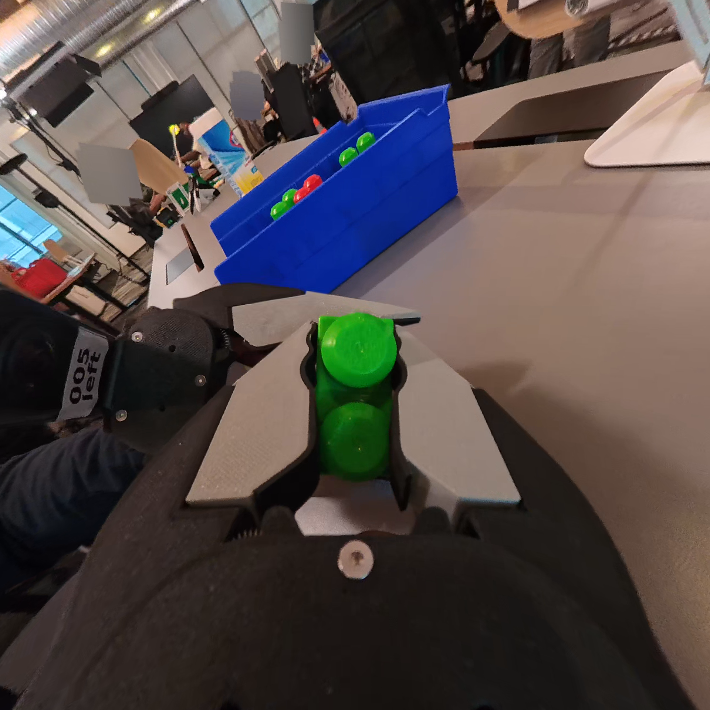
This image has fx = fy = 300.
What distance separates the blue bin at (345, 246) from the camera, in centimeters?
approx. 32.7 cm

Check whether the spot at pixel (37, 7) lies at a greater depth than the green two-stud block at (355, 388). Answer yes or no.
yes

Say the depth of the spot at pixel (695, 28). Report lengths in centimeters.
approx. 21.7 cm

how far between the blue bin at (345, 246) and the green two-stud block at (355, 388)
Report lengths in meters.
approx. 0.254 m

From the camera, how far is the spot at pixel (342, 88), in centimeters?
approx. 354.1 cm

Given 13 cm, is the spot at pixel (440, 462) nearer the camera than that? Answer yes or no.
yes

